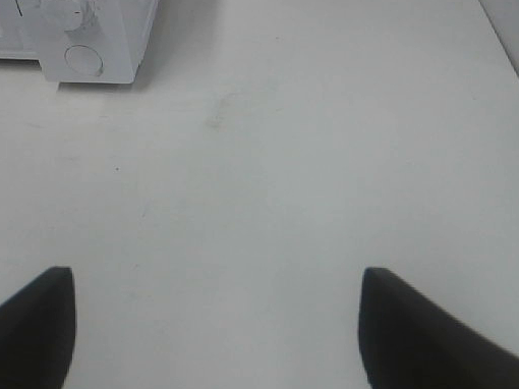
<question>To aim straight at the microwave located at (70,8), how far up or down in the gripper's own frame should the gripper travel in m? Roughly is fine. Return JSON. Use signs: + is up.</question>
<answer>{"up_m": 0.05}</answer>
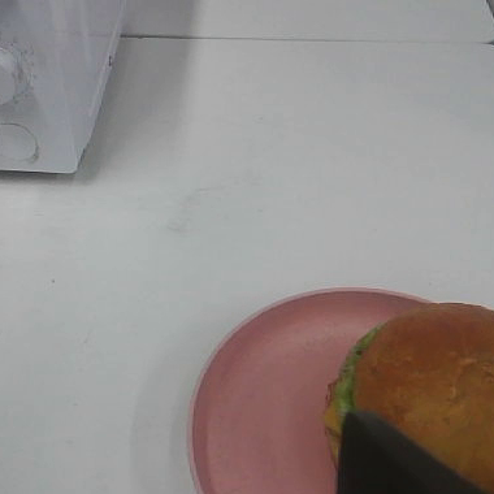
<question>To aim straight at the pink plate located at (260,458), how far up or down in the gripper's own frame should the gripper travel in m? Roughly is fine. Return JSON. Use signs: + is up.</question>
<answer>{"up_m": -0.14}</answer>
